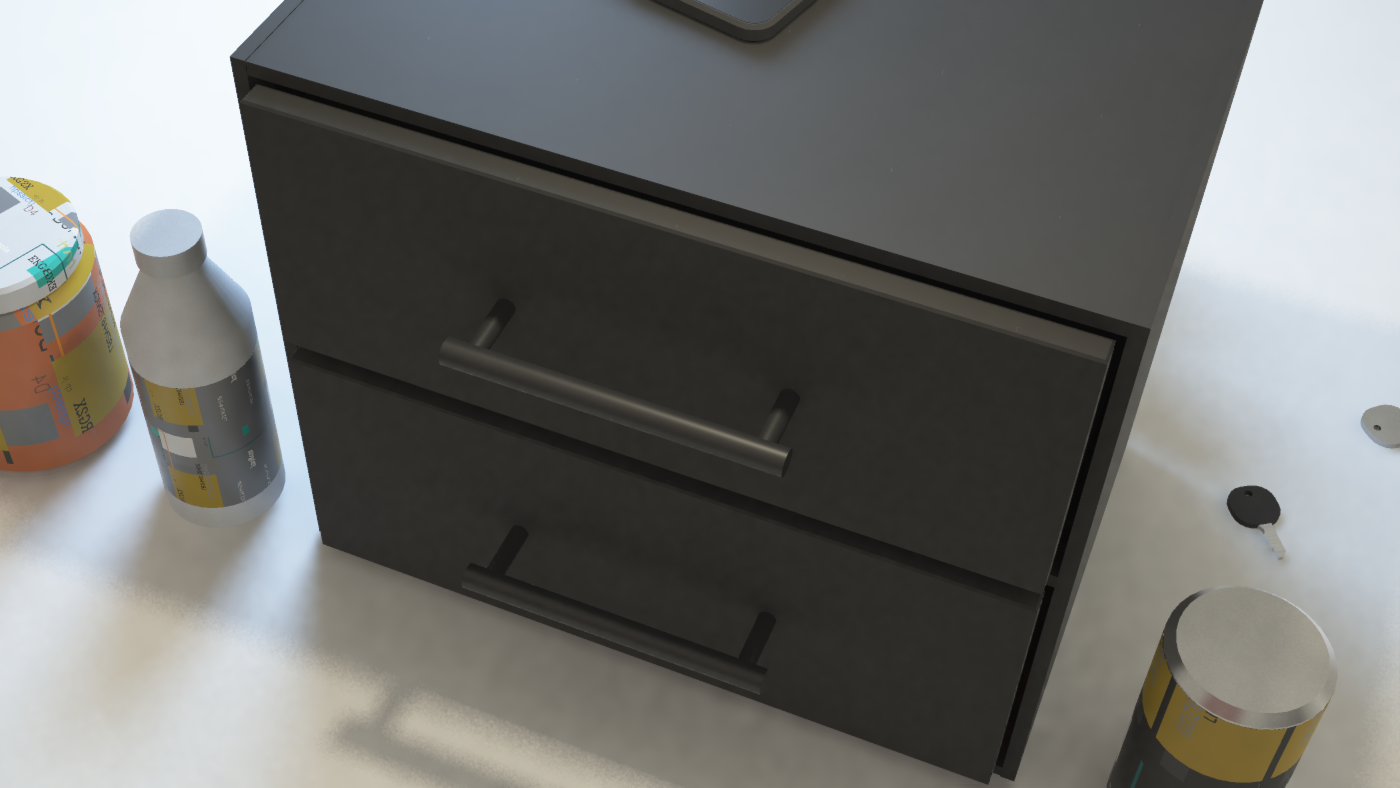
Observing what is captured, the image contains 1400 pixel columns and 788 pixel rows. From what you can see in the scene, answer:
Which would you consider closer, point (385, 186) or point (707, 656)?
point (385, 186)

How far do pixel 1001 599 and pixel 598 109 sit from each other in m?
0.238

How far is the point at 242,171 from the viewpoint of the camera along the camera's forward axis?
1.057 meters

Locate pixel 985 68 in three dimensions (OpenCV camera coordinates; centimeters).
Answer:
(10.6, -12.1, 68.9)

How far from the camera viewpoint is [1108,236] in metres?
0.628

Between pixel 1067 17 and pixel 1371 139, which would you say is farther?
pixel 1371 139

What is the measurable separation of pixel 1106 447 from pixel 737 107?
0.586 feet

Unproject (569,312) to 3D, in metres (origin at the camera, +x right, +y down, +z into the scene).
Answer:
(-0.048, -0.030, 0.685)

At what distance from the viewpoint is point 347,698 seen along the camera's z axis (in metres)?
0.820

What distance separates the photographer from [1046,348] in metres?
0.605

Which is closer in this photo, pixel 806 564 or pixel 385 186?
pixel 385 186

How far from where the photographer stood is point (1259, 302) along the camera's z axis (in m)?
1.012

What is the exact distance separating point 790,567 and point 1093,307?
19.1 cm

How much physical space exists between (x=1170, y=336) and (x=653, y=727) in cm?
37.0

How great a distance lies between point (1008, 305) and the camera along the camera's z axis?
0.795 m

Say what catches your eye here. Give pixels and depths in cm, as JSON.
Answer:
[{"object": "key", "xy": [1257, 513], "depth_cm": 90.6}]

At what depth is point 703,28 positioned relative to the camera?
0.700 meters

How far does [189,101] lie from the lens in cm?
109.8
